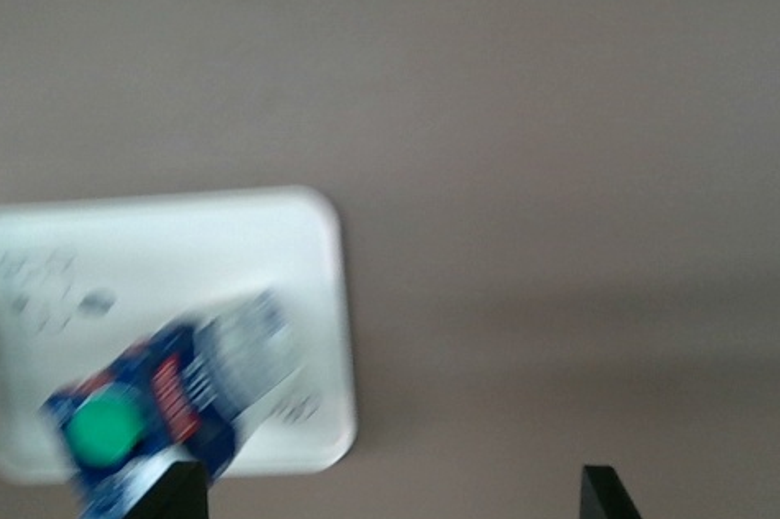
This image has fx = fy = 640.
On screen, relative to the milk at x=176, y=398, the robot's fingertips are lower.
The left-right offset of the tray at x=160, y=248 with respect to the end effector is 0.212m to the left.
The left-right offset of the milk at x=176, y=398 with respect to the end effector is 0.130m to the left.
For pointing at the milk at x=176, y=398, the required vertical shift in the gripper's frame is down.
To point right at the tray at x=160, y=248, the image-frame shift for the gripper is up.
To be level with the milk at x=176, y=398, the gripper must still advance 0.173m.
